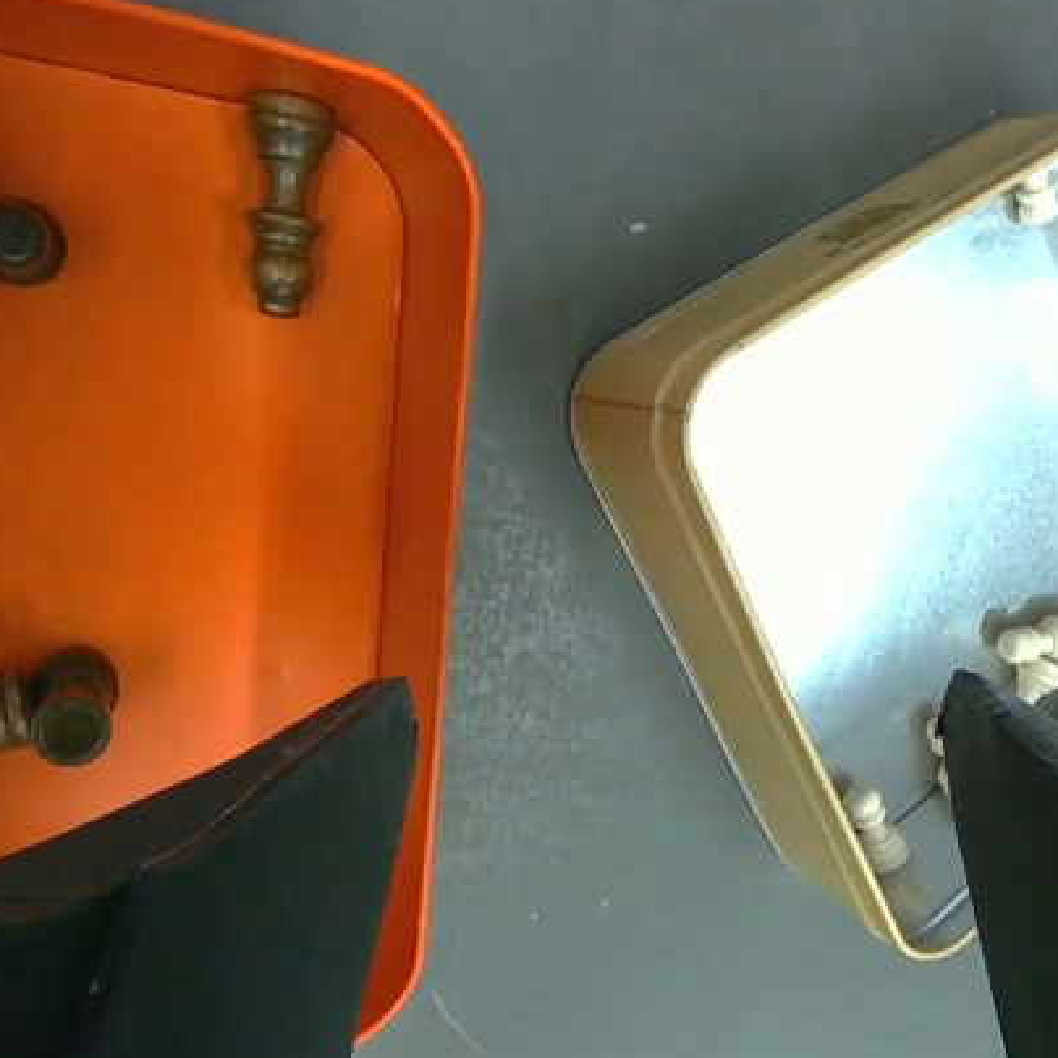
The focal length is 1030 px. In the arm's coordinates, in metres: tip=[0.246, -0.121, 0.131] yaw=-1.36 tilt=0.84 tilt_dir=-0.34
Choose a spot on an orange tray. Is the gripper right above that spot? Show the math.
Orange tray: at (179, 480)
Where the gripper would land: (440, 580)
Error right in the image ≈ -0.056 m
Error up in the image ≈ 0.027 m
Image right, in the arm's axes = (cos(yaw), sin(yaw)) = (cos(-1.36), sin(-1.36)) = (0.209, -0.978)
Image up, in the arm's axes = (-sin(yaw), cos(yaw)) = (0.978, 0.209)
Move = error right × image right + error up × image up = -0.056 × (0.209, -0.978) + 0.027 × (0.978, 0.209) = (0.015, 0.060) m
Target = tip + move = (0.246, -0.121) + (0.015, 0.060) = (0.261, -0.061) m
Length of the move = √(0.015² + 0.060²) = 0.062 m
Lined up (within 0.02 m)? 0.062 ≥ 0.02, so no
